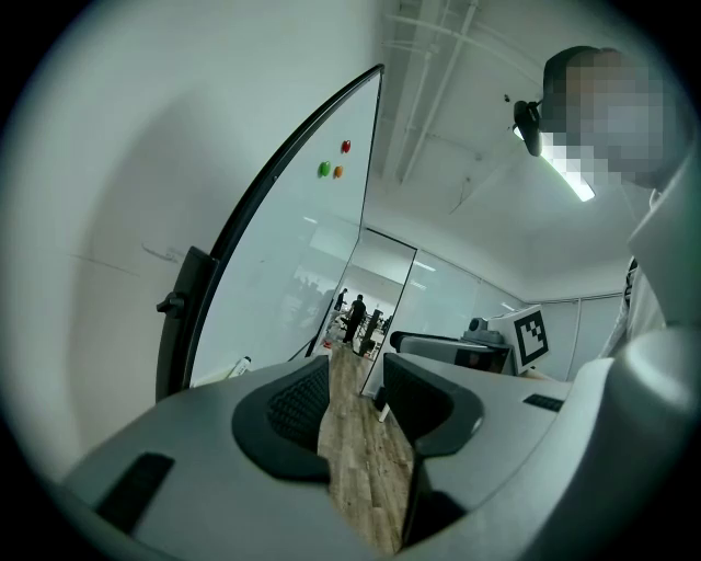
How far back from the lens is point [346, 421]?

I'd estimate 1.45 m.

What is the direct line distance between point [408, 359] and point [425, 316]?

Around 2.58 m.

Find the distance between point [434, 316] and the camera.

The depth is 2.35 m.

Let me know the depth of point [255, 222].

That's 0.18 m.

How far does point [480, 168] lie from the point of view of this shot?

Its depth is about 1.84 m.

